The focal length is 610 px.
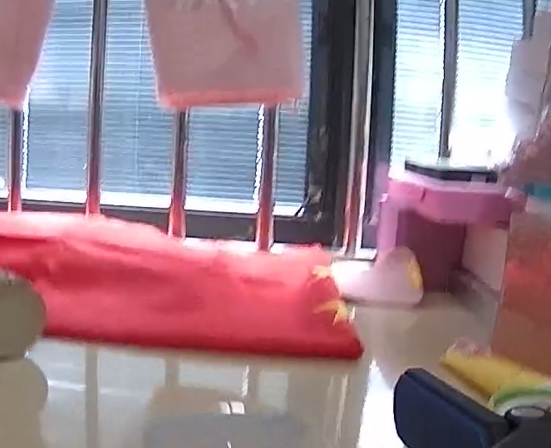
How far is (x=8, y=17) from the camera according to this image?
0.775 m

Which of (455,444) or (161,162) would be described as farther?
(161,162)

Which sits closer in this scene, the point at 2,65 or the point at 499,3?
the point at 2,65

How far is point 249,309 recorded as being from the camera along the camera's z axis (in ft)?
1.994

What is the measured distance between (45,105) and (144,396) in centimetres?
65.6

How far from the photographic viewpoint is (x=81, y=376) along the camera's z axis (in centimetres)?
42.5

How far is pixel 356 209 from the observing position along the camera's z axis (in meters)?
0.925

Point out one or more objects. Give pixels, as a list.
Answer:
- yellow tube [518,376]

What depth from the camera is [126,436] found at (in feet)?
1.139

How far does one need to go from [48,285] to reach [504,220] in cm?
49.1

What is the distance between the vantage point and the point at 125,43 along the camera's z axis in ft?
2.952

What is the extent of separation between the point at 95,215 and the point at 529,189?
63.4cm

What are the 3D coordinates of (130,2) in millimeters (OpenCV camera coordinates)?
(-214, -339, 887)

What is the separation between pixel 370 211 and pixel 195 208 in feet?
0.877

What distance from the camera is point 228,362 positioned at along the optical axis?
48.1 centimetres

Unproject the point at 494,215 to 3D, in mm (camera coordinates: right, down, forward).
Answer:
(239, -9, 649)

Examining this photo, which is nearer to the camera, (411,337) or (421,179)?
(411,337)

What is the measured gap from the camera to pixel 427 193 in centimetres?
68.9
